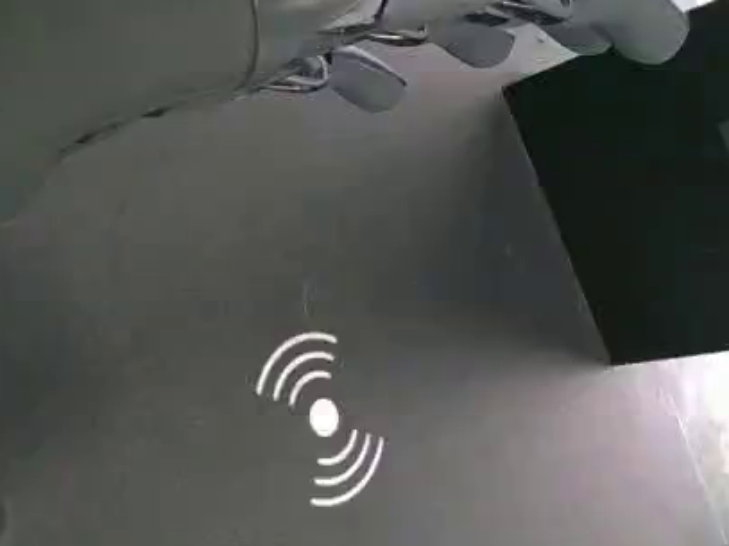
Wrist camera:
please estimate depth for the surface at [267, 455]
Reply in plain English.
Relative to the camera, the surface at [267, 455] sits at a depth of 22.3 cm.
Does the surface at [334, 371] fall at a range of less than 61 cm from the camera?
yes
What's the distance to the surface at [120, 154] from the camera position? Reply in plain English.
The depth at the surface at [120, 154] is 21.4 cm.
